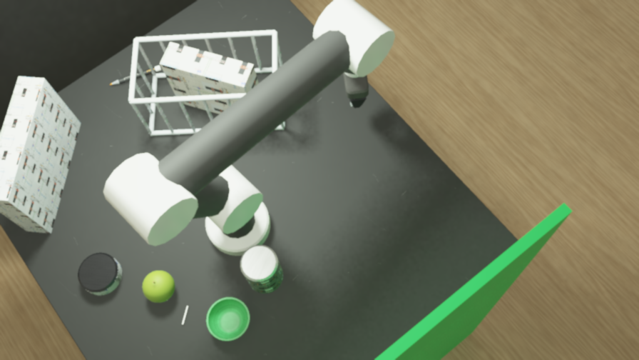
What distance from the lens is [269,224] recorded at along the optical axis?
149.8 centimetres

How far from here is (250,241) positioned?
58.00 inches

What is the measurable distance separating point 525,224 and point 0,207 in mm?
1719

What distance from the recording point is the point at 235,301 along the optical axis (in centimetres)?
143.8

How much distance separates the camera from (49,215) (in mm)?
1526

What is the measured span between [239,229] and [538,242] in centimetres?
57.9

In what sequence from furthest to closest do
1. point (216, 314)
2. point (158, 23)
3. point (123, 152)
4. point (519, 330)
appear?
1. point (519, 330)
2. point (158, 23)
3. point (123, 152)
4. point (216, 314)

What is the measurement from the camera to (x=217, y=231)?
4.874ft

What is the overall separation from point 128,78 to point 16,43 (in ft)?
0.878

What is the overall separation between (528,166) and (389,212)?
1192 mm

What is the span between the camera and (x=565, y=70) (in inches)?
105.44

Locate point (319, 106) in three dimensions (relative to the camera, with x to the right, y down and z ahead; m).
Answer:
(0.001, -0.170, 1.623)

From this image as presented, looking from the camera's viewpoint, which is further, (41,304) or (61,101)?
(41,304)

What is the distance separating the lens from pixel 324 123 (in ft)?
5.267

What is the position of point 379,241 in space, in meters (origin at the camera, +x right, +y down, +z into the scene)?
(0.126, 0.131, 1.494)

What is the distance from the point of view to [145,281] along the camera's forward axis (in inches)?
56.38

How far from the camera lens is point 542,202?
2.486 m

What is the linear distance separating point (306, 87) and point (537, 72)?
170.6 centimetres

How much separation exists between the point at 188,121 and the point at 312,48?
0.429 metres

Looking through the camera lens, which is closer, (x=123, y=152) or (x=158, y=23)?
(x=123, y=152)

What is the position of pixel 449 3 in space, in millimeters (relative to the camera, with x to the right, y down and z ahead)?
(520, -706, 2820)

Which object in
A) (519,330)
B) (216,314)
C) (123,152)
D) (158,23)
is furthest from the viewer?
(519,330)

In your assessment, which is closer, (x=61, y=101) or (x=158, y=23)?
(x=61, y=101)
